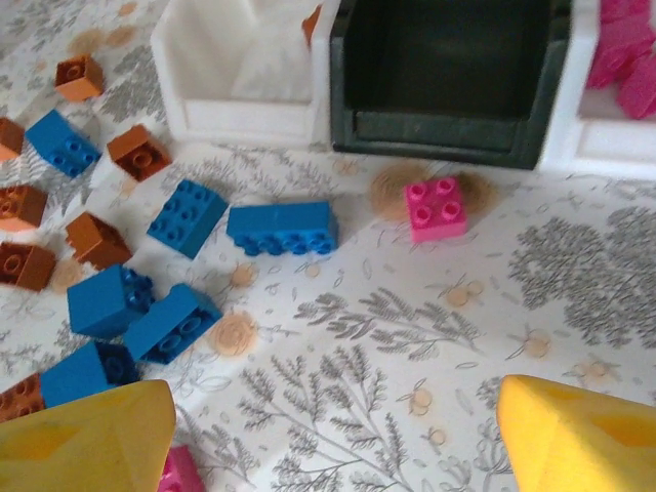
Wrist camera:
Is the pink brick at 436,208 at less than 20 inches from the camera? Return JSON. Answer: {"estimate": true}
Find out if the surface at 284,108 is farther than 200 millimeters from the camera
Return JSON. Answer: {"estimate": true}
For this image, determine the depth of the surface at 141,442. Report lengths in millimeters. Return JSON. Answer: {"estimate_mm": 80}
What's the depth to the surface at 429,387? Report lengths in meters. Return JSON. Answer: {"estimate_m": 0.217}
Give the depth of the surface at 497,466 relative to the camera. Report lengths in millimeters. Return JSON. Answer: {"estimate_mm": 197}
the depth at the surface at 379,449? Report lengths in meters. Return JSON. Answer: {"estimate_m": 0.211}
